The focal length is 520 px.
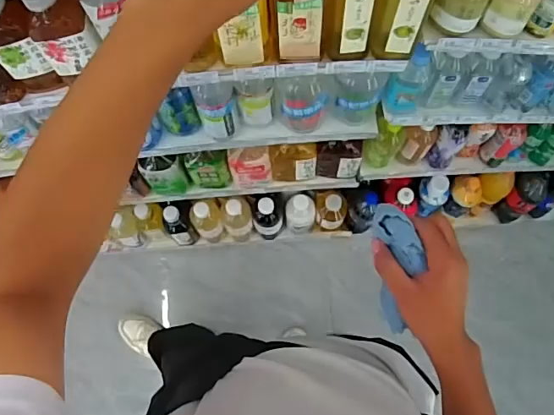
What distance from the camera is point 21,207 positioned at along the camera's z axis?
0.299m

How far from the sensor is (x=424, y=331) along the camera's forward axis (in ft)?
1.575

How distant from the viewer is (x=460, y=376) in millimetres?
467

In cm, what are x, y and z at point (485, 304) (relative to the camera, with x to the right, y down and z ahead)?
(71.1, 30.7, 163.8)

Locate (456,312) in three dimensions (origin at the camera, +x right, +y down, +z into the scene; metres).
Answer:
(0.179, 0.099, 0.485)

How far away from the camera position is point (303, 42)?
60.9 centimetres

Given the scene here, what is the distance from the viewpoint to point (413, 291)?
0.484 meters

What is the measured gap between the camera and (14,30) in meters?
0.527

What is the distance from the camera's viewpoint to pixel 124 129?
31.3cm

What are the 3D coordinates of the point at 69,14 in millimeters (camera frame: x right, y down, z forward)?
(-224, -222, 522)

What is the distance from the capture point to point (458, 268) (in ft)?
1.622

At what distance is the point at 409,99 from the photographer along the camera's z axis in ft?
2.663
